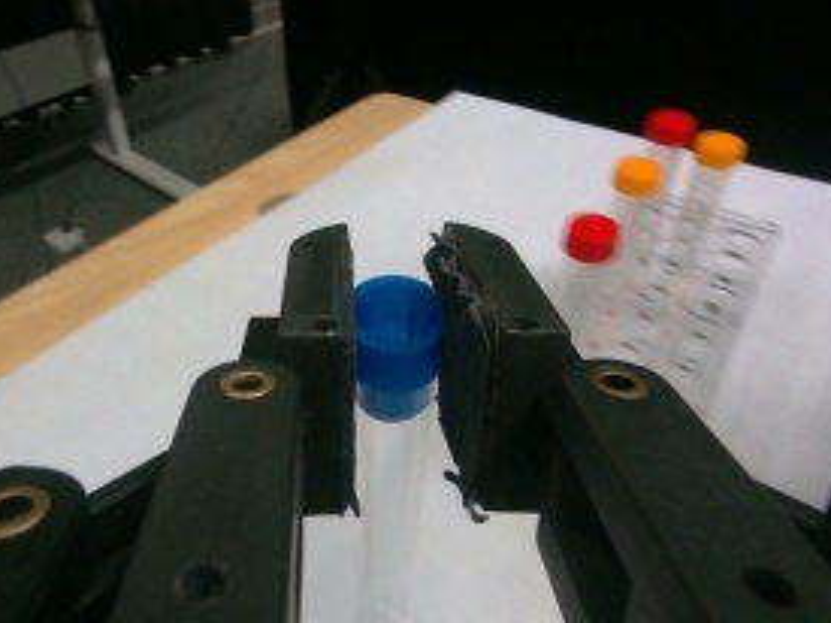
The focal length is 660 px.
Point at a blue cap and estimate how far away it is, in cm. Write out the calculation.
Position in the image: (397, 300)
Edges: (398, 276), (398, 418)
Size in pixels = 418 − 276 = 142 px
True size ≈ 2.1 cm
Distance = focal length × true size ÷ size in pixels = 660 × 2.1 ÷ 142 = 9.8 cm
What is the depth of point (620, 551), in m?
0.057
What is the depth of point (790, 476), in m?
0.308
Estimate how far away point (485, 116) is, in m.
0.631
